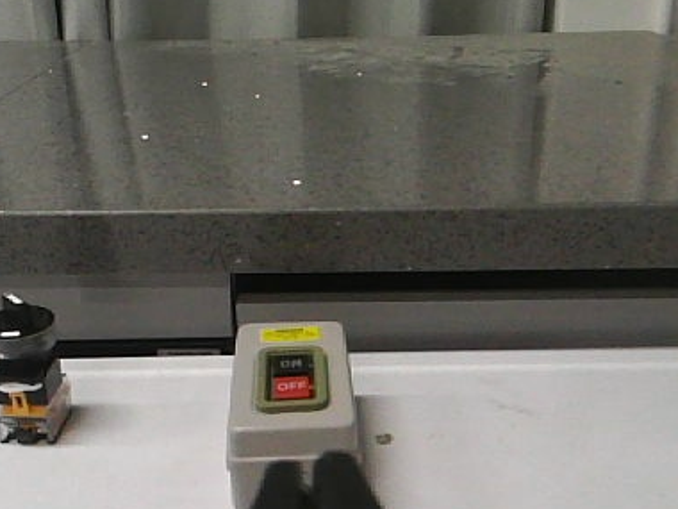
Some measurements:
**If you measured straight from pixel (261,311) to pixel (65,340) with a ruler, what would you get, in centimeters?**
roughly 12.4 centimeters

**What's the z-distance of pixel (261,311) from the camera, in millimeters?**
About 530 millimeters from the camera.

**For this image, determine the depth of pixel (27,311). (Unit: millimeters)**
The camera is 433 millimeters from pixel (27,311).

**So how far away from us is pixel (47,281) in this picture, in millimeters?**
512 millimeters from the camera.

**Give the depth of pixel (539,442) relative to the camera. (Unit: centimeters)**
45.2 centimeters or so.

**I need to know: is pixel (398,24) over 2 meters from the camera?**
nope

